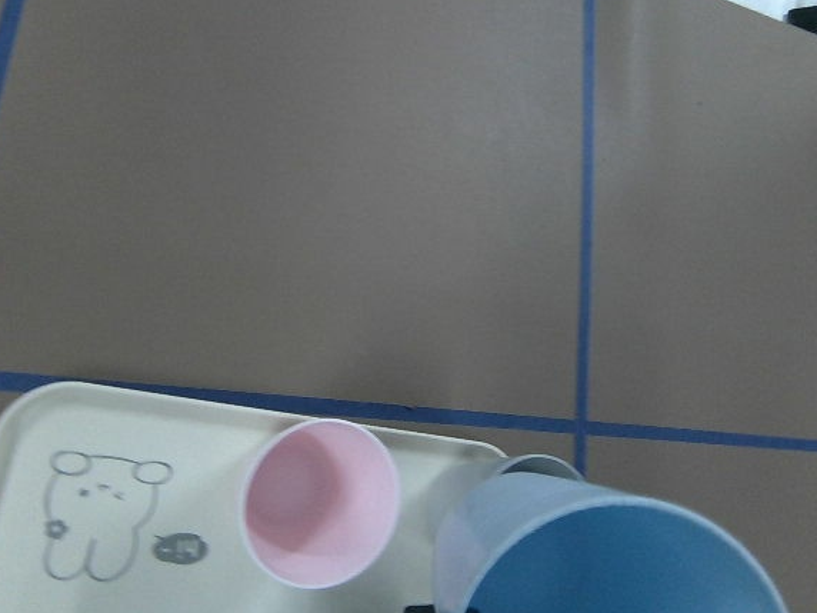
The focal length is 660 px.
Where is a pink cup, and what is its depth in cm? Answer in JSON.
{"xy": [323, 485], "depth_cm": 40.1}
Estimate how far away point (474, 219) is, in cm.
48.9
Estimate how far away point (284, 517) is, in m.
0.39
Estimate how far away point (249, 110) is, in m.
0.42
